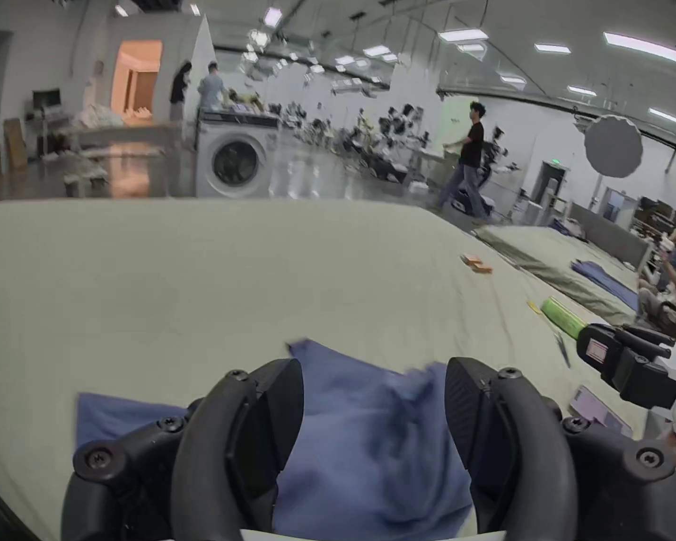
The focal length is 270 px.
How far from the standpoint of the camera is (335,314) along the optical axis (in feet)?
1.539

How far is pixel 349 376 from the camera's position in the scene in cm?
34.9

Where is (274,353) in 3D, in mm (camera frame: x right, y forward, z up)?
(-92, 370, -119)

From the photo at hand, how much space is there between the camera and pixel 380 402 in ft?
1.059

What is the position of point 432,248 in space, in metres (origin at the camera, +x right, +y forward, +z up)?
(0.300, 0.813, 0.068)

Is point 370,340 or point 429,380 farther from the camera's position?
point 370,340

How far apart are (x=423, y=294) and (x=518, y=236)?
1536 mm

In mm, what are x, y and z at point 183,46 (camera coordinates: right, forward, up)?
(-3734, 3970, 4807)

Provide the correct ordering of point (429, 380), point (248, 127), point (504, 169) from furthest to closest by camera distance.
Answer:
1. point (504, 169)
2. point (248, 127)
3. point (429, 380)

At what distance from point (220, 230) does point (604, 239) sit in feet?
11.614

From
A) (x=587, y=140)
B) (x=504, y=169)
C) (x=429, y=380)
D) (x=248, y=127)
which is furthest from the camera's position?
(x=504, y=169)

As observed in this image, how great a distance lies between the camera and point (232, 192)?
6.263ft

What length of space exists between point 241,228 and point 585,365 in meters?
0.901

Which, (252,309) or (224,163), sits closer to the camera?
(252,309)

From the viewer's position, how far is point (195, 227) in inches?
25.27

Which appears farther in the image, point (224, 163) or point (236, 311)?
point (224, 163)

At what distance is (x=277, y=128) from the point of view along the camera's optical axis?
1.776 meters

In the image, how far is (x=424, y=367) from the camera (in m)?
0.385

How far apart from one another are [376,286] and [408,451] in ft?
1.155

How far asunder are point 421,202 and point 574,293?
3.201 m

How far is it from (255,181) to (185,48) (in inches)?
216.84

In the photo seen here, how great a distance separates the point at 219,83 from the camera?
3730 millimetres

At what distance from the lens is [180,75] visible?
359.7cm
